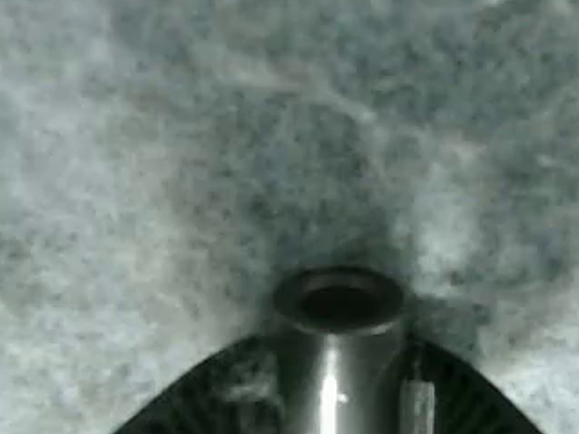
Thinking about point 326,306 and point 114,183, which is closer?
point 326,306

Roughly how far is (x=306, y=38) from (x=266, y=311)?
0.161ft

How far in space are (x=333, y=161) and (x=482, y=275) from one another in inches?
1.27

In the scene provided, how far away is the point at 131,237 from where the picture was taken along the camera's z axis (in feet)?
0.458

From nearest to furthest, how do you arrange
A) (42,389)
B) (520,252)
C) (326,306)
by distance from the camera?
(326,306), (520,252), (42,389)

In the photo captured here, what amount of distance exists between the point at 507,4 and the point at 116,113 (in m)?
0.061

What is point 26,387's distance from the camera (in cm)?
15.7

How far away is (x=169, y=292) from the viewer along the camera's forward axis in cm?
14.4

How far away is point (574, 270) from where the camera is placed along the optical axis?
0.133 m

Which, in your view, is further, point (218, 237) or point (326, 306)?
point (218, 237)

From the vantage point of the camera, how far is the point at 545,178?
12.6 cm

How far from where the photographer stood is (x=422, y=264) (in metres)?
0.136

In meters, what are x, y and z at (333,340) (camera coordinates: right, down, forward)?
(0.006, 0.016, 0.107)

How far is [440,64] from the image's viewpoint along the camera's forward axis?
12.0 centimetres

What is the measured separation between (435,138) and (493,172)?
0.43 inches

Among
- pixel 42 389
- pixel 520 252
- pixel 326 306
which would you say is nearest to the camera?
pixel 326 306

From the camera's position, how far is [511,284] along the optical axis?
0.135 metres

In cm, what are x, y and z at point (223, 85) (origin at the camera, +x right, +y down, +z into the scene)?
(-1.0, -2.0, 12.6)

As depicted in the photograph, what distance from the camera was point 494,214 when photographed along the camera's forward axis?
0.130 meters

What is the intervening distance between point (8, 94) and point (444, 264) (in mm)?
74

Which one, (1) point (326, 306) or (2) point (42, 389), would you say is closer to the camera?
(1) point (326, 306)

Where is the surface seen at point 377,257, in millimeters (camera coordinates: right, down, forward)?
(15, 7, 136)

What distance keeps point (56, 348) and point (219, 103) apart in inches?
2.24
